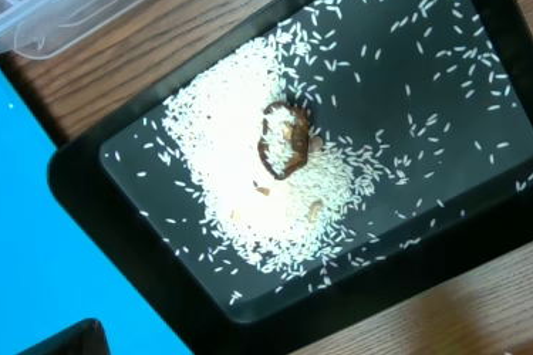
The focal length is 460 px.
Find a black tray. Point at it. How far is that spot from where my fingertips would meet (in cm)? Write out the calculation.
Where the fingertips would meet: at (326, 346), depth ≈ 9.5 cm
Black tray: at (493, 216), depth ≈ 29.6 cm
Forward = object depth - fingertip depth = 29.6 - 9.5 = 20.1 cm
Right of the fingertips ≈ 10.7 cm
Down from the fingertips ≈ -0.9 cm
Straight-line distance = √(forward² + right² + down²) = √(20.1² + 10.7² + (-0.9)²) = 22.8 cm
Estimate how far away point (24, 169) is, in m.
0.31
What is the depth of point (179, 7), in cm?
26.6
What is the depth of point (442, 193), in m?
0.30
